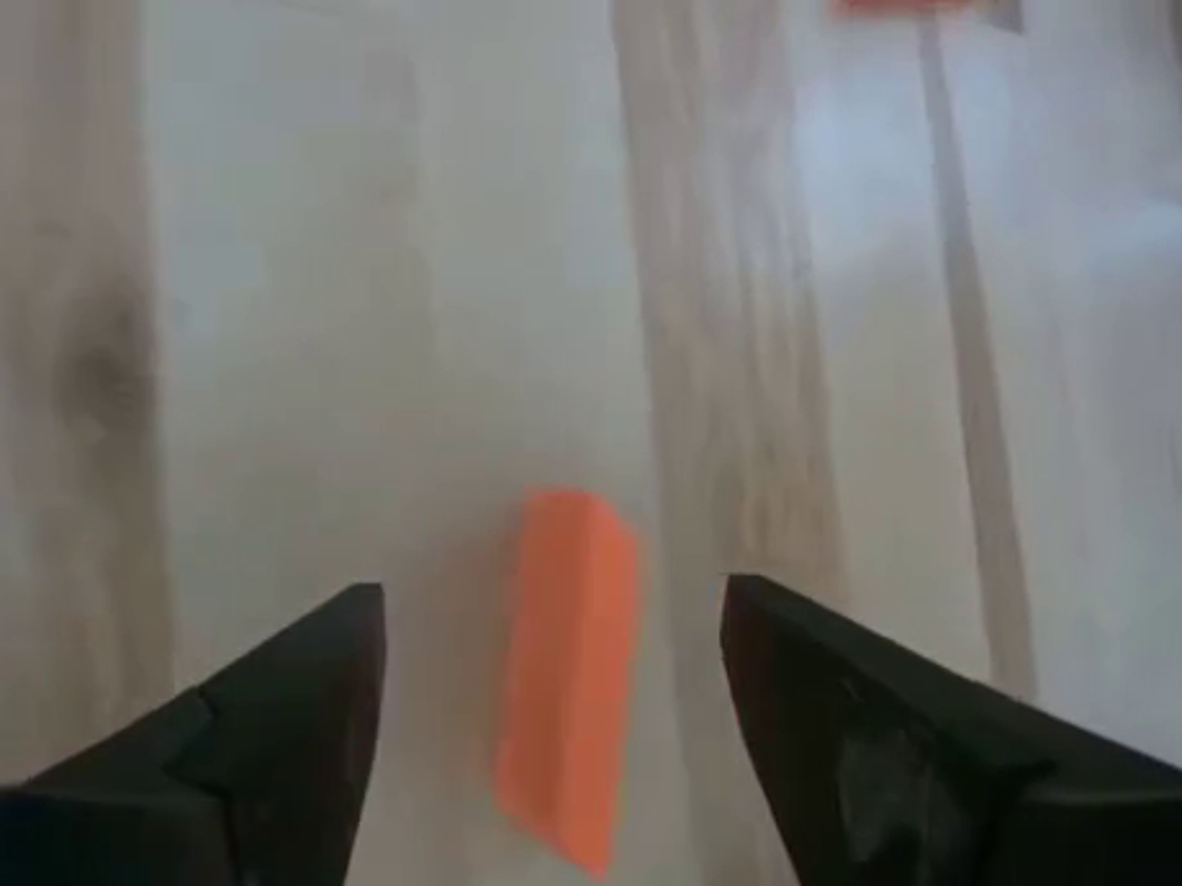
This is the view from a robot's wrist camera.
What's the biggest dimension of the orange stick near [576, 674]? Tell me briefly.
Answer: Roughly 6.0 centimetres.
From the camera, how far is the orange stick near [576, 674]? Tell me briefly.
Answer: Approximately 13.8 centimetres.
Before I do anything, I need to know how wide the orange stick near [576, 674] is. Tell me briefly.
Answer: Around 2.1 centimetres, I'd say.
